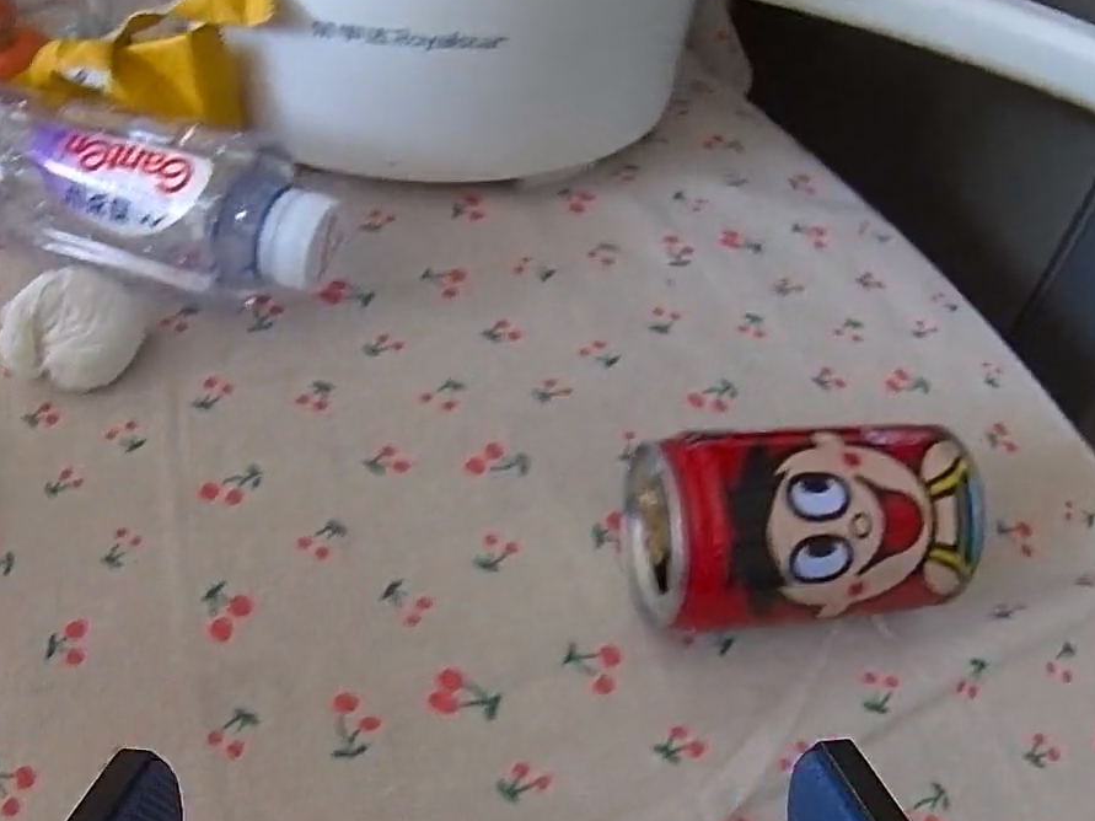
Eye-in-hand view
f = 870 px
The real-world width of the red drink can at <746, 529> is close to 4.6cm.
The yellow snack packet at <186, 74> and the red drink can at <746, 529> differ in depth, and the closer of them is the red drink can.
